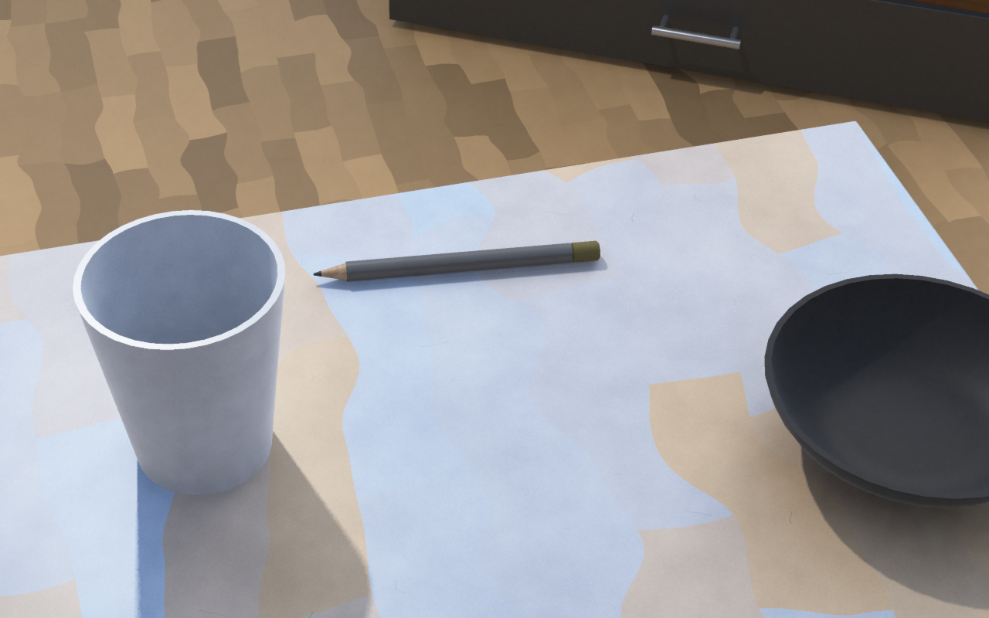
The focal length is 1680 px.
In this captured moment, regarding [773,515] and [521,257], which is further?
[521,257]

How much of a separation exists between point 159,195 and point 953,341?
4.036ft

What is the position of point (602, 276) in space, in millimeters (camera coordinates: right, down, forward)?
(53, -16, 822)

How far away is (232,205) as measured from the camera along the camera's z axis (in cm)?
183.6

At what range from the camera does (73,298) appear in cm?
80.4

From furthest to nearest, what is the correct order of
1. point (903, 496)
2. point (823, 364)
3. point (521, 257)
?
1. point (521, 257)
2. point (823, 364)
3. point (903, 496)

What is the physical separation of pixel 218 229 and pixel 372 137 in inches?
48.95

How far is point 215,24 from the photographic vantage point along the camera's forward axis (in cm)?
209.9

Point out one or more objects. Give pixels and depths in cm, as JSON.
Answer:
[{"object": "bowl", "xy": [889, 385], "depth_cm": 76.4}]

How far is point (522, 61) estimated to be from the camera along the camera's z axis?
2050 millimetres

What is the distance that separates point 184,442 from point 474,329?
166 millimetres

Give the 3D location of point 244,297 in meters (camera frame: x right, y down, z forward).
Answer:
(-0.107, -0.005, 0.714)

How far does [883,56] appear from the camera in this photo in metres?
1.931

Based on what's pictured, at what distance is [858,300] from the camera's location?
77.3cm

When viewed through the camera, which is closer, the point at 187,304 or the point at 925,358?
the point at 187,304

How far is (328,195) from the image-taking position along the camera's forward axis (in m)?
1.853

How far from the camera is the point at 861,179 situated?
2.894ft

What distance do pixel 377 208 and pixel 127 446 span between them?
19.5cm
